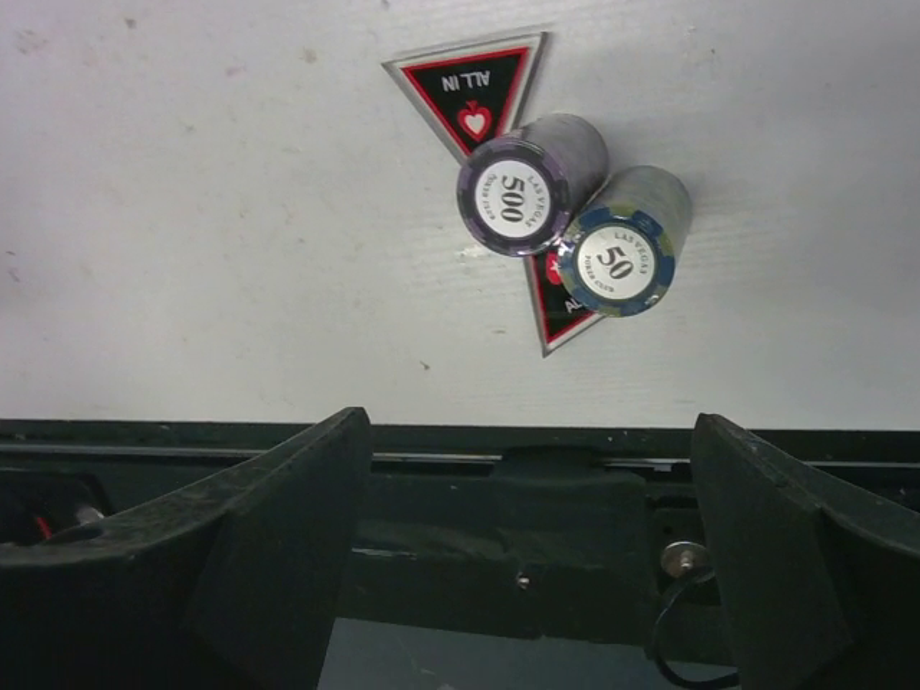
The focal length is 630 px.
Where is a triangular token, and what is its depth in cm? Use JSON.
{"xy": [565, 319], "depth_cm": 29.1}
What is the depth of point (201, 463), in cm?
42.4
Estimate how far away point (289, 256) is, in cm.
32.5
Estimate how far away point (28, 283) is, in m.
0.388
